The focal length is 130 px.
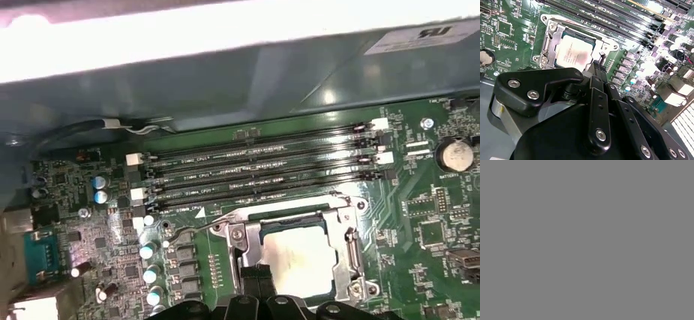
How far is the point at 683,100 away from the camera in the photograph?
17.8 centimetres

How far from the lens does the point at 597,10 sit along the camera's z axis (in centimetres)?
15.0

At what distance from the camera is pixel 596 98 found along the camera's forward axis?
0.088 metres

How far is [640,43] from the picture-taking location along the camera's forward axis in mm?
167

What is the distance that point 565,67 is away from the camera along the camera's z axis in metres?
0.181

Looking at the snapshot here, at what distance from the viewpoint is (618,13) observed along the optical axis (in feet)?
0.494

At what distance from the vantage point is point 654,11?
149mm

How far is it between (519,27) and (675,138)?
0.248 m

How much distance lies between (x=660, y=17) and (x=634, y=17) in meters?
0.030

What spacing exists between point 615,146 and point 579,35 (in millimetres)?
131

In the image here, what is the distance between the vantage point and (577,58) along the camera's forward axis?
0.173 metres

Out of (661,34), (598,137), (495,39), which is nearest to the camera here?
(598,137)

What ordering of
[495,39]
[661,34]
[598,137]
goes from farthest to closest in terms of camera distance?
[495,39], [661,34], [598,137]

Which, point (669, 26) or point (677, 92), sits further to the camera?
point (677, 92)

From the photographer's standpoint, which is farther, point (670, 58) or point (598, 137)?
point (670, 58)

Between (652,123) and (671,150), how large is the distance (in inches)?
0.84

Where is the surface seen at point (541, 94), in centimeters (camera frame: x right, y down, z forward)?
(-2.5, 0.8, 7.4)

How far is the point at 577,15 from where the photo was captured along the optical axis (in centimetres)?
15.3

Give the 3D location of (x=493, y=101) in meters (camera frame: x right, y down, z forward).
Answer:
(-0.052, 0.012, 0.074)

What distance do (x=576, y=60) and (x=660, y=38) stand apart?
4.02 inches

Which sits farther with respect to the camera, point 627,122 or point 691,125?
point 691,125

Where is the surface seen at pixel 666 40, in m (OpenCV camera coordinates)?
(0.101, -0.050, 0.166)
